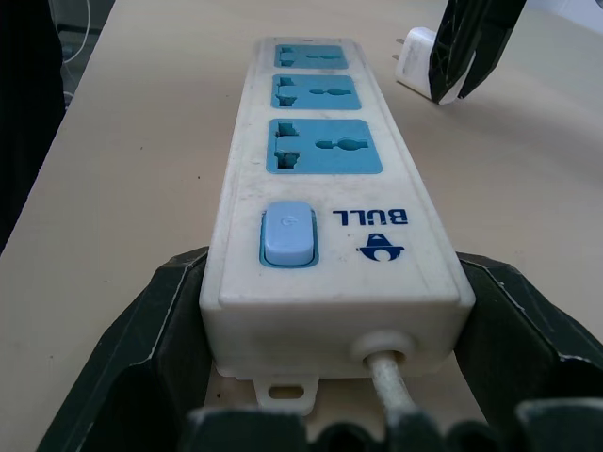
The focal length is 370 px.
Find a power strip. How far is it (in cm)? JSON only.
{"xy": [334, 268], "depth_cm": 7.5}
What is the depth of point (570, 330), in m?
0.062
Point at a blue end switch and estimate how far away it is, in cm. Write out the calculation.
Pixel: (287, 235)
Endpoints: (263, 233), (313, 233)
Size in pixels = 313 - 263 = 50 px
Actual size ~ 1.0 cm
Distance = focal length * actual size / size in pixels = 370 * 1.0 / 50 = 7.4 cm
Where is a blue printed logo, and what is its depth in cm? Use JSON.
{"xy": [378, 242], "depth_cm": 8.1}
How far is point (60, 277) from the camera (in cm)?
10.9
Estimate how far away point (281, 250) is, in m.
0.074
